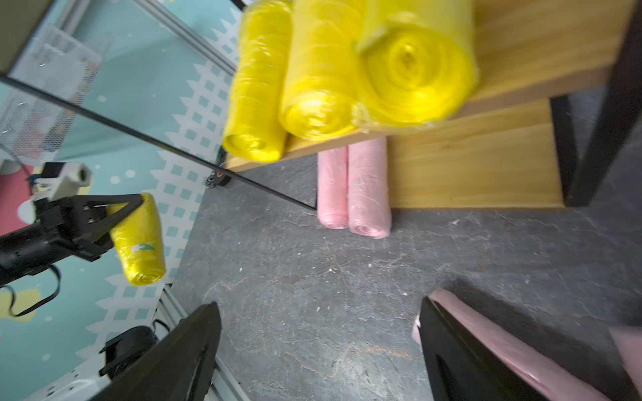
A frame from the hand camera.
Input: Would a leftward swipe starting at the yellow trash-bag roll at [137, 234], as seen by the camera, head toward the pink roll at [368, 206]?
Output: no
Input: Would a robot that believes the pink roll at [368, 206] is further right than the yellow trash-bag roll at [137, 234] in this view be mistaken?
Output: no
